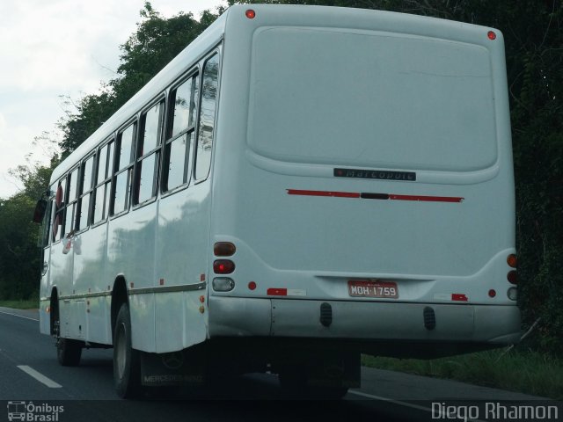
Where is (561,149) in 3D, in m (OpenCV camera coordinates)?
(3.67, -0.80, 13.73)

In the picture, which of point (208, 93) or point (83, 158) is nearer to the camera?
point (208, 93)

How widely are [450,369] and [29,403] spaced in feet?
19.7

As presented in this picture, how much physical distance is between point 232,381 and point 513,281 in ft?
19.2

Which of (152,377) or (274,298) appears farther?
(152,377)

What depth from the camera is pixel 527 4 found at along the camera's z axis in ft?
49.8

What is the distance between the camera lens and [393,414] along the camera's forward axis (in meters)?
10.3

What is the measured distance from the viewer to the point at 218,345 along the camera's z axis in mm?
8625

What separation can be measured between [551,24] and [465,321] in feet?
27.0

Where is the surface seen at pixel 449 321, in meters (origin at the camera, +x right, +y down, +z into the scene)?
(1.35, 0.89, 8.41)

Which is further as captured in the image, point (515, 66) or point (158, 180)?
point (515, 66)

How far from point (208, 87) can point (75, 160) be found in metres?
7.09

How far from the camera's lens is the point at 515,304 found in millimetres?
8727

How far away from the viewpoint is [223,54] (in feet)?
27.7

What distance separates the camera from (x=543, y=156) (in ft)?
47.2

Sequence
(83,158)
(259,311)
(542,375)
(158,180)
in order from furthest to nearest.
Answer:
(83,158) > (542,375) > (158,180) > (259,311)

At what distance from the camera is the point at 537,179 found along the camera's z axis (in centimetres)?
1474

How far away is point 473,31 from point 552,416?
376 cm

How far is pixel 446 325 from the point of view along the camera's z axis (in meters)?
8.41

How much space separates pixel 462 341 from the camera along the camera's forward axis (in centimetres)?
849

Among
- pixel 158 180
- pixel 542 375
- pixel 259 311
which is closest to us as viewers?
pixel 259 311

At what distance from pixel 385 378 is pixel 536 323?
3.41m

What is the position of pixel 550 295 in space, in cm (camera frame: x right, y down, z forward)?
(393, 124, 1532)
